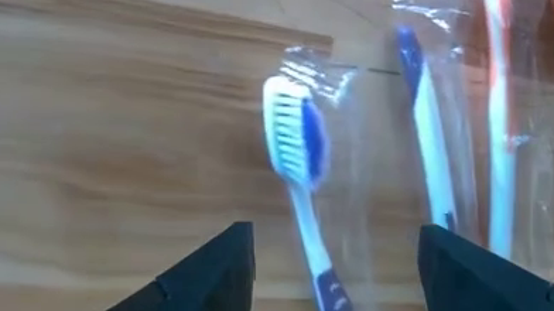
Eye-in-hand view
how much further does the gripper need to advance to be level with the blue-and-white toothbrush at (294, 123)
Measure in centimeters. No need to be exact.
3

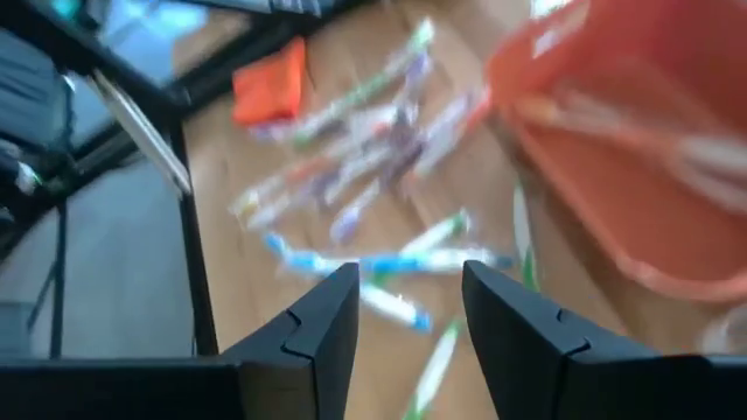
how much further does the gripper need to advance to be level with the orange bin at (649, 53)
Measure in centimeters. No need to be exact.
22

